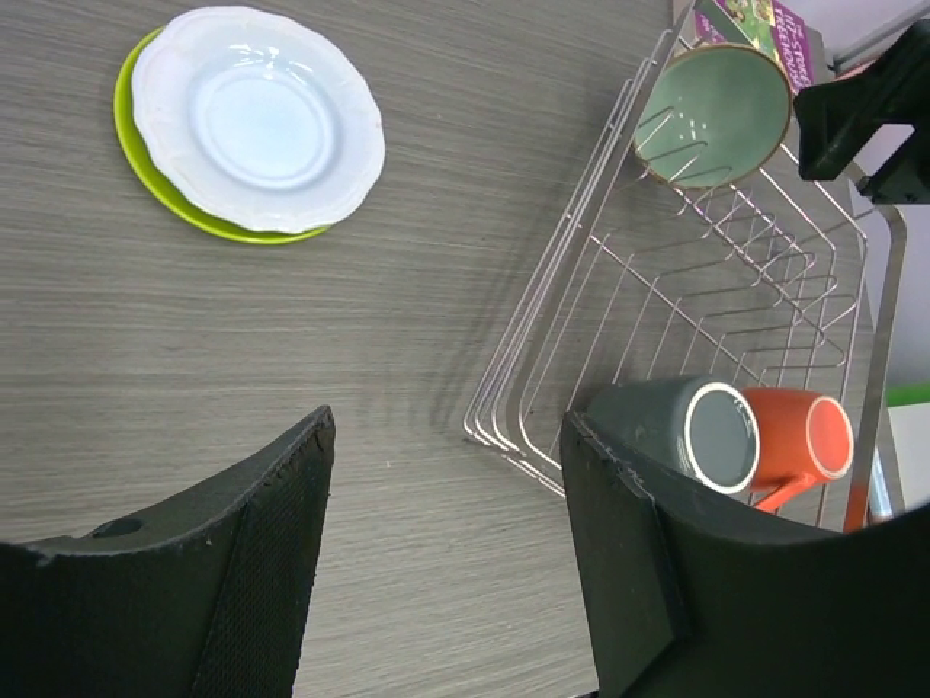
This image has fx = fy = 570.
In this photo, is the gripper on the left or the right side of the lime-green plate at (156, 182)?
Right
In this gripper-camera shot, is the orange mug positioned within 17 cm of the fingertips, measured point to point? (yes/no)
No
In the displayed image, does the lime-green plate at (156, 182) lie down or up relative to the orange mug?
Up
